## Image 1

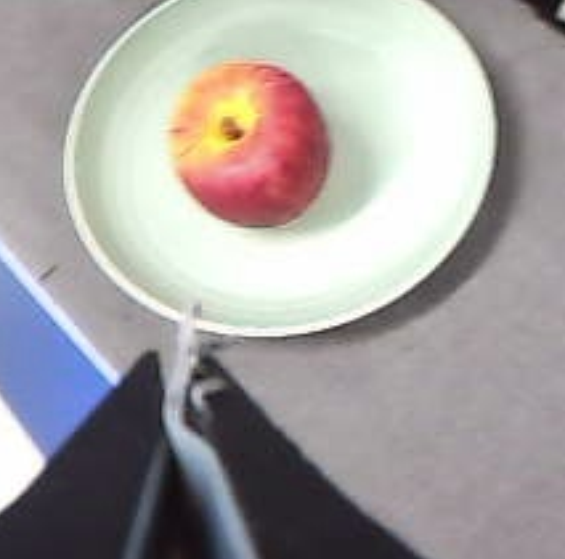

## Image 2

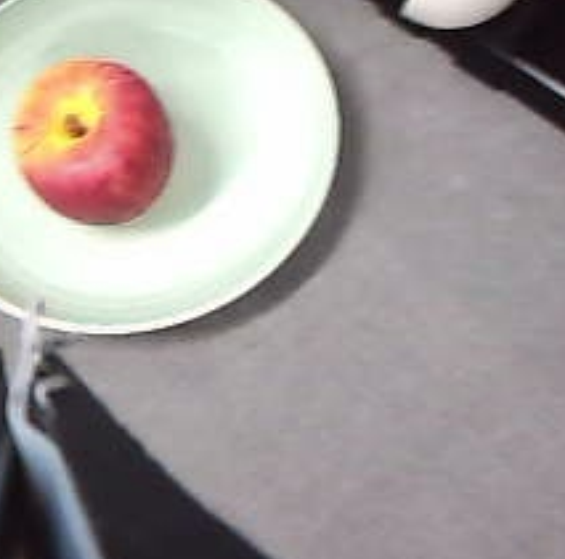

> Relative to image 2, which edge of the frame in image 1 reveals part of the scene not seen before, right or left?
Left.
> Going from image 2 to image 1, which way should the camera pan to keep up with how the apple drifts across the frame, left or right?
Right.
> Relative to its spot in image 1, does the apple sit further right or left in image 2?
Left.
